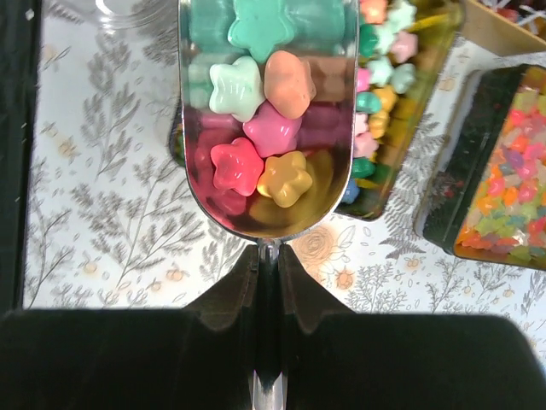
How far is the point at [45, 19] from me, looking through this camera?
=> Around 21.6 cm
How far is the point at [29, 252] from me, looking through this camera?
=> Around 25.5 cm
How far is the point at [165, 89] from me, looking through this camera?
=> Around 24.7 cm
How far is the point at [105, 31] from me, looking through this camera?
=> Around 22.6 cm
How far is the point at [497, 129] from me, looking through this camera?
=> Around 27.4 cm
